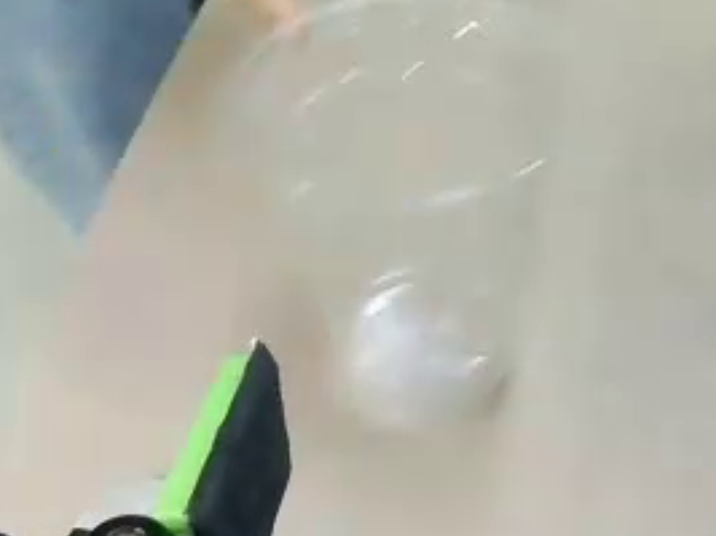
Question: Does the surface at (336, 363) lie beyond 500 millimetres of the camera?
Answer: No

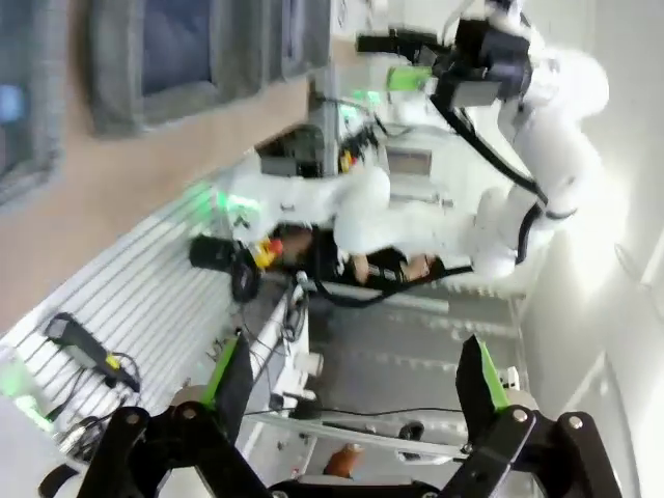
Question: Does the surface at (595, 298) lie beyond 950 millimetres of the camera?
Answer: Yes

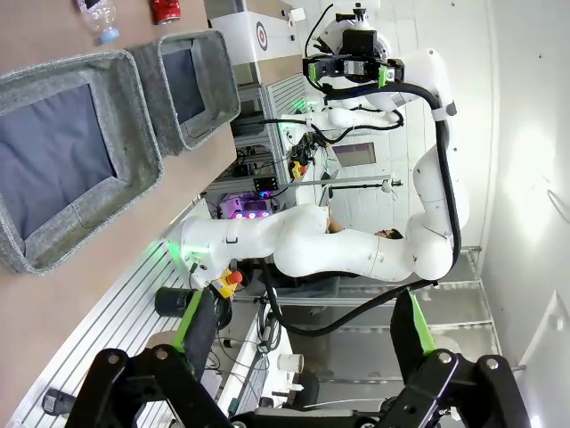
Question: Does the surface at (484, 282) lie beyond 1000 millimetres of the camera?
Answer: Yes

